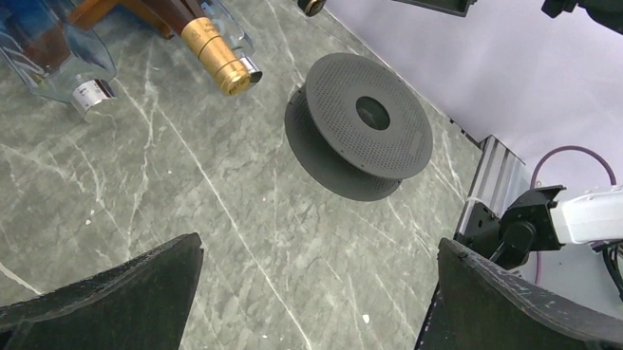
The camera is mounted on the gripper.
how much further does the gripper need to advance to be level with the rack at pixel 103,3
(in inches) The rack at pixel 103,3: 12.4 inches.
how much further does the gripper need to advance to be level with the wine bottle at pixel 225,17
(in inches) The wine bottle at pixel 225,17: 13.2 inches.
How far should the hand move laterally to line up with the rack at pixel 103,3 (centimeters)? It's 22.3 centimeters left.
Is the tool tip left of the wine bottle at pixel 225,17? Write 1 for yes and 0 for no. 0
